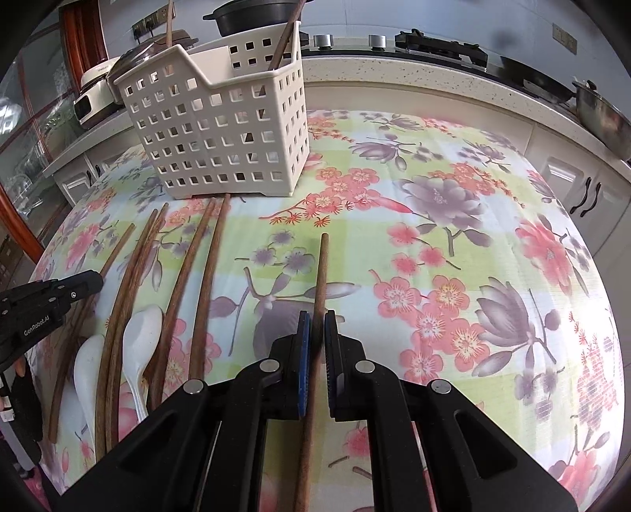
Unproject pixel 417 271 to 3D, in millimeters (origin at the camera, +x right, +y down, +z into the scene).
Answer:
(65, 7, 148)

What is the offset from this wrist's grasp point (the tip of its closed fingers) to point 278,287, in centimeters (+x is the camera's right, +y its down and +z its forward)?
(-2.5, -2.0, 2.0)

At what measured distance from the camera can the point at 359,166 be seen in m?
0.23

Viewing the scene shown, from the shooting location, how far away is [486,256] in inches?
5.90

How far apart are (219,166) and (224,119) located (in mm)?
45

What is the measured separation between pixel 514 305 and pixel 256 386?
164mm

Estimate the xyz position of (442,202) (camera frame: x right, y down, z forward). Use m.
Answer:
(0.109, -0.051, 0.188)

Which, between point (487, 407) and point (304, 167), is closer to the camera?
point (487, 407)

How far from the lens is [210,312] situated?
0.14 metres

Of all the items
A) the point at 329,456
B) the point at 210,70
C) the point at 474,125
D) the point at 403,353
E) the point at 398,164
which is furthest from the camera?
the point at 474,125

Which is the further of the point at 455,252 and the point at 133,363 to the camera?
the point at 455,252

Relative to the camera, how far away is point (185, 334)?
132 millimetres

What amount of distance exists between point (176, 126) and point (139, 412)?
202 millimetres

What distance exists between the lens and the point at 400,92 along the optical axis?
294 millimetres

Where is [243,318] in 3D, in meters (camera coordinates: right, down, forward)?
(-0.044, 0.034, 0.137)

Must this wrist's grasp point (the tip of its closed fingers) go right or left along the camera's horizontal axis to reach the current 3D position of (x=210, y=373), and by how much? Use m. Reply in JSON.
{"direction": "left", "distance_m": 0.061}

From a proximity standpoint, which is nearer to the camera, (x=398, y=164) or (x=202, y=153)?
(x=202, y=153)

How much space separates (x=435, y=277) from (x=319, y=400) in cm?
10.2

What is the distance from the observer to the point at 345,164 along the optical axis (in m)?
0.23

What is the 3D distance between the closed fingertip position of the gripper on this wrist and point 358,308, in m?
0.03

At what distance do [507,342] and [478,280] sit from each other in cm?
4.8

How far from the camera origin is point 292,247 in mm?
168

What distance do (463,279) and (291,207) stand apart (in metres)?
0.14

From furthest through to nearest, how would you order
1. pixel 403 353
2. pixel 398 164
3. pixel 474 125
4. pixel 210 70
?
pixel 474 125
pixel 398 164
pixel 210 70
pixel 403 353

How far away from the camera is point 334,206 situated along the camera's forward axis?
0.626 feet

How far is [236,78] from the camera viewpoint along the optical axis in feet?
0.38

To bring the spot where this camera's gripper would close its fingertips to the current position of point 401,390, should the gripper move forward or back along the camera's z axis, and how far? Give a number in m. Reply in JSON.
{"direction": "back", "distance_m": 0.067}
